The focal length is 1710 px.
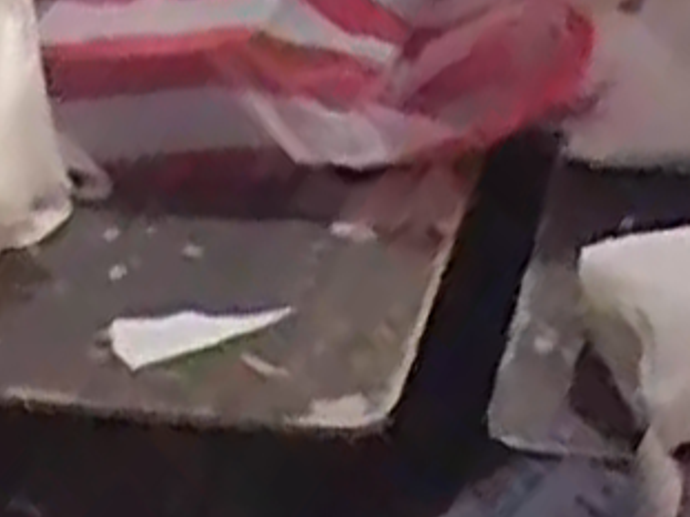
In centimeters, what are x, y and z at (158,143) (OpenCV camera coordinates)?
(-12.0, -7.5, 112.8)

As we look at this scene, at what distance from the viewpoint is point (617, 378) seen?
3.039 feet

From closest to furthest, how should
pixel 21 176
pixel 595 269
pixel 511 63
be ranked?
1. pixel 595 269
2. pixel 21 176
3. pixel 511 63

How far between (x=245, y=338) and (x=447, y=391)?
221 millimetres

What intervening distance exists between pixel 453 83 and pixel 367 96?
0.108 meters

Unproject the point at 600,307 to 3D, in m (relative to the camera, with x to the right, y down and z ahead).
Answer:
(0.139, 0.027, 0.929)

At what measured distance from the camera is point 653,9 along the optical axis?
1161 mm

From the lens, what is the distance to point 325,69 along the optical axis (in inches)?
43.82

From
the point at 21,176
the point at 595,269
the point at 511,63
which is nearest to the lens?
the point at 595,269

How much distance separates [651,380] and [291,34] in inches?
14.31

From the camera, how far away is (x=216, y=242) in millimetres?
1126

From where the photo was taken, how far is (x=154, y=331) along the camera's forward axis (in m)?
1.015

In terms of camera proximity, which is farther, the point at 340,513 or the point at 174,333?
the point at 340,513

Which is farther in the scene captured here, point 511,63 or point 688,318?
point 511,63

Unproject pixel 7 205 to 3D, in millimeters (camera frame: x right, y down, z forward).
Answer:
(-200, -32, 1049)

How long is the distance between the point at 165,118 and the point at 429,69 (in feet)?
0.671

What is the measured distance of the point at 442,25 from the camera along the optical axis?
1.189 m

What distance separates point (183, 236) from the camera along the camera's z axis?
1.128 meters

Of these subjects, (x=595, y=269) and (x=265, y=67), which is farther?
(x=265, y=67)

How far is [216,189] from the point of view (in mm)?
1125

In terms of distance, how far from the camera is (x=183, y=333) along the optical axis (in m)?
1.006

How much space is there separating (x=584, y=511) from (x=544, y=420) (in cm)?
27.7

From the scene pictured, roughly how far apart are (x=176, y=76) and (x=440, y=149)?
0.178 meters
